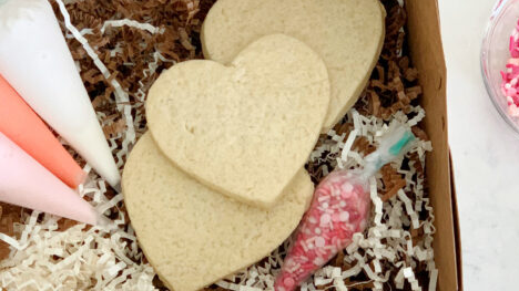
Estimate depth: the heart-shaped sugar cookie at x=202, y=220.
(A) 0.679 metres
(B) 1.040 metres
=> A
Depth of the stack of heart cookies from the viewer?
(A) 0.374 metres
(B) 1.225 metres
(C) 2.216 metres
(D) 0.677 metres
=> D
